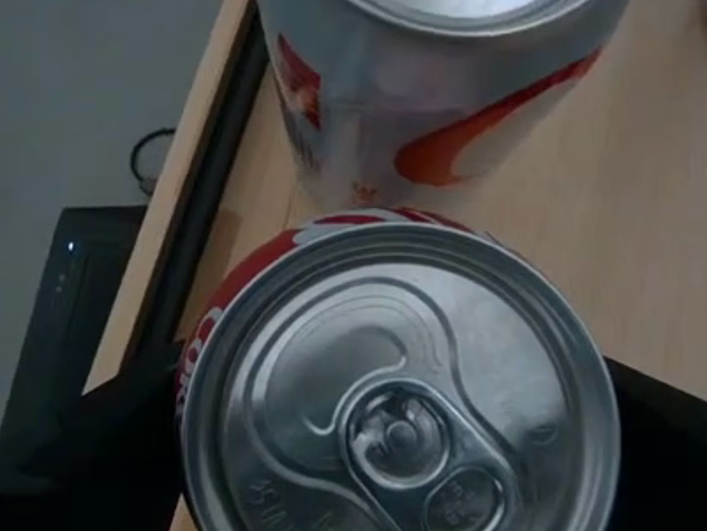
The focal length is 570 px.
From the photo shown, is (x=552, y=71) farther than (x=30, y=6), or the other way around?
(x=30, y=6)

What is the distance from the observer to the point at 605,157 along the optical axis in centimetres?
20.2

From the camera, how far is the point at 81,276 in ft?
2.185

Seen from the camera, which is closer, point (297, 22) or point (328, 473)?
point (328, 473)

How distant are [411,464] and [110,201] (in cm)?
120.4

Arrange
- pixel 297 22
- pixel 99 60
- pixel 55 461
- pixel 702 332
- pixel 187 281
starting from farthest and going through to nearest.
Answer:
1. pixel 99 60
2. pixel 187 281
3. pixel 702 332
4. pixel 297 22
5. pixel 55 461

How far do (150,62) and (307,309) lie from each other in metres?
1.272

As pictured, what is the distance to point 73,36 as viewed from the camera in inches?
46.77

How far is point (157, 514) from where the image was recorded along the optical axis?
0.270ft

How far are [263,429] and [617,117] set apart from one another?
0.612ft

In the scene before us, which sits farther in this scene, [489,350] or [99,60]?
[99,60]

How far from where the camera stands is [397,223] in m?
0.069

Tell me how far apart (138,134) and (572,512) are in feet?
4.049

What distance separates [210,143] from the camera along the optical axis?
1.119ft

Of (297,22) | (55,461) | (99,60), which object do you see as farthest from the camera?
(99,60)

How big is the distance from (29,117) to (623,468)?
4.407 ft

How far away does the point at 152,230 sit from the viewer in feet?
1.075

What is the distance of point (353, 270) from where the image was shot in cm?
6.8

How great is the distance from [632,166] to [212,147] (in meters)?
0.231

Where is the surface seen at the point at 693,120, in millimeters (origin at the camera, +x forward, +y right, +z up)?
(205, 119, 51)

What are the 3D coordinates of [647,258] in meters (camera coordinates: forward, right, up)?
(0.197, 0.099, 0.002)

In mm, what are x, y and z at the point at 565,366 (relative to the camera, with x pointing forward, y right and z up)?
(68, 25, -12)

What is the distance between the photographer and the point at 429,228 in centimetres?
6.9
